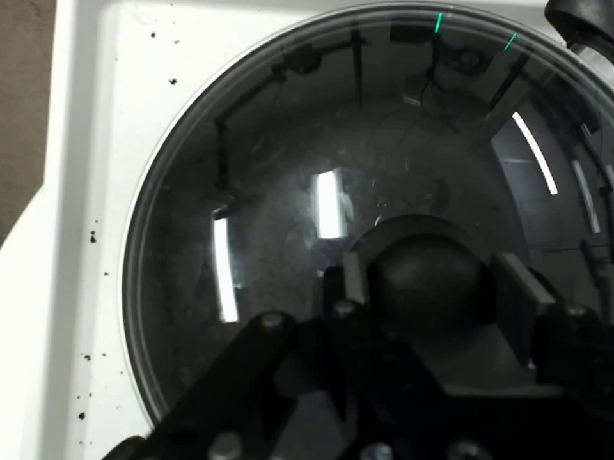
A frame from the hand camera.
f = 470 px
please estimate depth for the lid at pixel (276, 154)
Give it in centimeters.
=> 22.4 centimeters or so.
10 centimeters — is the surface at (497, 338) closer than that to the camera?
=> no
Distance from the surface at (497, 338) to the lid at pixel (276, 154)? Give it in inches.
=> It's about 5.0 inches.
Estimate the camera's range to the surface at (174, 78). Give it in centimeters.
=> 31.7 centimeters.
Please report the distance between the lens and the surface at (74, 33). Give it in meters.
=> Depth: 0.305 meters.
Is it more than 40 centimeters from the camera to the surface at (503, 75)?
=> no
